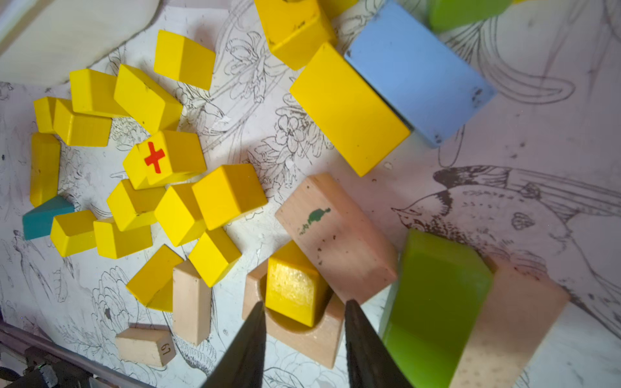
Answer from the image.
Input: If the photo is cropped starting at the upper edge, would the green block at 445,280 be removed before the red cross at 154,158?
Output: no
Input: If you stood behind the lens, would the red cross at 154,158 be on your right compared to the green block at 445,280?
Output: no
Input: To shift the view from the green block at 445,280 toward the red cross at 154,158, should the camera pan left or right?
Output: left
